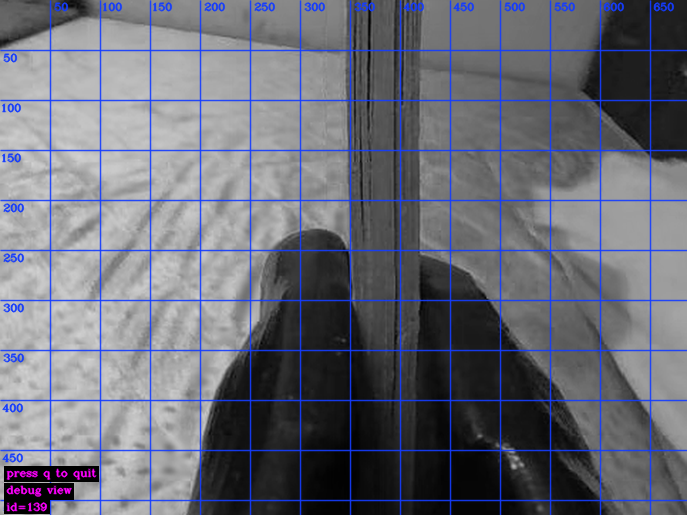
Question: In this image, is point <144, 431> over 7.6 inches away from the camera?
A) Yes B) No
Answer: A)

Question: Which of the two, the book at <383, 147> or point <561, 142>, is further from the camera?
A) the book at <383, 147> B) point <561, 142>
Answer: B)

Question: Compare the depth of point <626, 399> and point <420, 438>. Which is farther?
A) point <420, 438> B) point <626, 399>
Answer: B)

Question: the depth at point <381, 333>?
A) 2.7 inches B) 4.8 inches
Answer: A)

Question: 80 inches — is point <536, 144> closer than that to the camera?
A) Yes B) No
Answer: A)

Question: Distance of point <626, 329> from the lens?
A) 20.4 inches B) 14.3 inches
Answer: A)

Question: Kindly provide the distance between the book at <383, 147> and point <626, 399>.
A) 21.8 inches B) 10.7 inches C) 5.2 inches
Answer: A)

